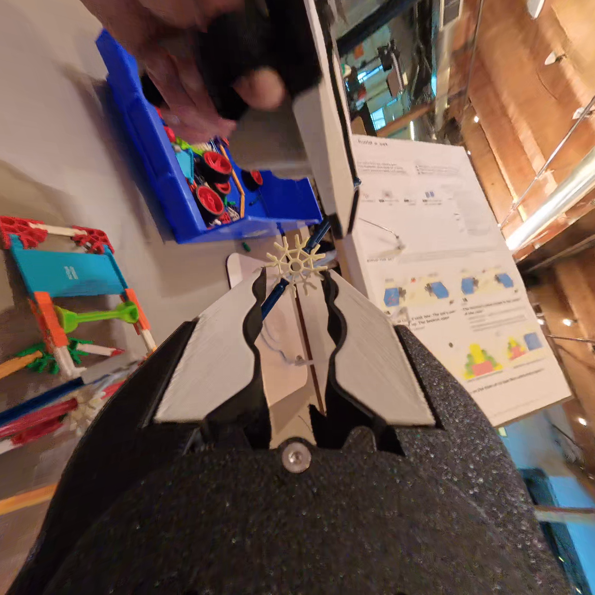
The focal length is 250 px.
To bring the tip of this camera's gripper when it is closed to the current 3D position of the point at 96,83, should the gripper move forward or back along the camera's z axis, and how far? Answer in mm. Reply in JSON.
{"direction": "forward", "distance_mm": 106}

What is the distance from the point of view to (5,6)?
8.01 inches

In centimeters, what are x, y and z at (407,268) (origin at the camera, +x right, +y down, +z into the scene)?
(15.0, -4.0, 34.1)

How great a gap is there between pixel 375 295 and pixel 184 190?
0.806ft

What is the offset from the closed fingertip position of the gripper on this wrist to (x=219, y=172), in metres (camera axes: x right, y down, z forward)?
(-0.108, -0.157, 0.191)

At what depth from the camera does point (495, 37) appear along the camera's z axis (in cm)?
391.1

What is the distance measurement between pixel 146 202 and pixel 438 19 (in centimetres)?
646.8

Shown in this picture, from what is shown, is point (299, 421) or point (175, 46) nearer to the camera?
point (175, 46)

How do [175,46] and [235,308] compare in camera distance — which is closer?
[235,308]

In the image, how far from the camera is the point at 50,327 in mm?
148

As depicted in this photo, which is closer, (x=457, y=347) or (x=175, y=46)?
(x=175, y=46)

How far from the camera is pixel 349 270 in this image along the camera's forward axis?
0.31 m

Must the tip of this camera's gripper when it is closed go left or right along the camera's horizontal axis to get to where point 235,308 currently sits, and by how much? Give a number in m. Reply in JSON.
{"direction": "left", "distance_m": 0.026}

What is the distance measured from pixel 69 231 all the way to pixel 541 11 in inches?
202.05

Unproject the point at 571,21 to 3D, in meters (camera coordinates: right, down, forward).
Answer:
(2.811, -2.830, 2.557)

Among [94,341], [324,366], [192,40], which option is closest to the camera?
[192,40]

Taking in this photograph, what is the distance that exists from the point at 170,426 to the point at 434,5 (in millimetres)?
6622

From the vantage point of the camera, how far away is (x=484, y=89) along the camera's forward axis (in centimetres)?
495.8

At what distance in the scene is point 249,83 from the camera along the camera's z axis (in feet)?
0.36

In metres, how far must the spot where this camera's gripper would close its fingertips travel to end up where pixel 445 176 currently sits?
0.41

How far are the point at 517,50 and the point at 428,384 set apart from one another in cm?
617.2

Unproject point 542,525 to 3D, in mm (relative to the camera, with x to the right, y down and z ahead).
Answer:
(4851, 4513, 4949)

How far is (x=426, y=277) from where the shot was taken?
346 mm

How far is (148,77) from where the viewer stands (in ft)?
0.49

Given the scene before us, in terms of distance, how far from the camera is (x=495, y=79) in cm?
424.5

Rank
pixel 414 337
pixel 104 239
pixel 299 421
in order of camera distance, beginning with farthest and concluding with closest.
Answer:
pixel 299 421, pixel 104 239, pixel 414 337

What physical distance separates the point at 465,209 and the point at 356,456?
47.4 cm
